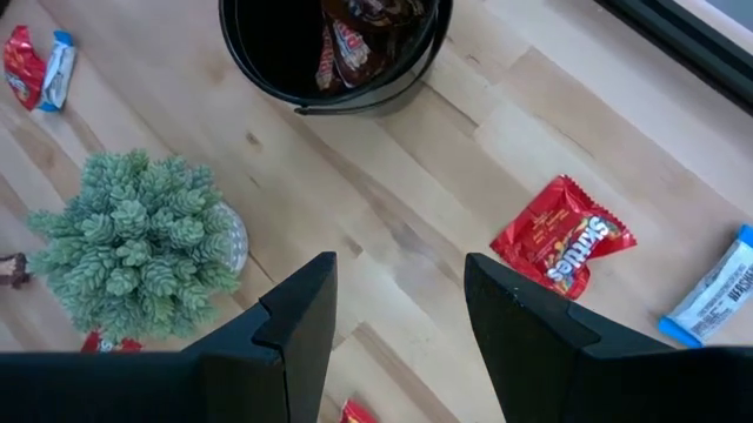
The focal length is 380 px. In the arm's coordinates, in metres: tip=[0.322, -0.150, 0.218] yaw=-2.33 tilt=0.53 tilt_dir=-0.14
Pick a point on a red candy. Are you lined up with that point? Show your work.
Red candy: pixel (562, 235)
Where the gripper would land: (471, 247)
Error right in the picture ≈ 0.067 m
Error up in the picture ≈ 0.010 m
Picture right, in the arm's axes = (cos(yaw), sin(yaw)) = (cos(-2.33), sin(-2.33)) = (-0.688, -0.725)
Picture up, in the arm's axes = (-sin(yaw), cos(yaw)) = (0.725, -0.688)
Move = error right * picture right + error up * picture up = 0.067 * (-0.688, -0.725) + 0.010 * (0.725, -0.688) = (-0.039, -0.055) m
Goal = tip + move = (0.322, -0.150) + (-0.039, -0.055) = (0.283, -0.205) m
Distance to move = sqrt((-0.039)^2 + (-0.055)^2) = 0.067 m
Lined up (within 0.02 m)? 0.067 >= 0.02, so no
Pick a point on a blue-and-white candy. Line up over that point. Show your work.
Blue-and-white candy: pixel (712, 293)
Where the gripper would land: (471, 247)
Error right in the picture ≈ 0.160 m
Error up in the picture ≈ -0.029 m
Picture right, in the arm's axes = (cos(yaw), sin(yaw)) = (cos(-2.33), sin(-2.33)) = (-0.688, -0.725)
Picture up, in the arm's axes = (-sin(yaw), cos(yaw)) = (0.725, -0.688)
Move = error right * picture right + error up * picture up = 0.160 * (-0.688, -0.725) + (-0.029) * (0.725, -0.688) = (-0.131, -0.096) m
Goal = tip + move = (0.322, -0.150) + (-0.131, -0.096) = (0.191, -0.246) m
Distance to move = sqrt((-0.131)^2 + (-0.096)^2) = 0.162 m
Lined up before moving (within 0.02 m)? 0.162 >= 0.02, so no
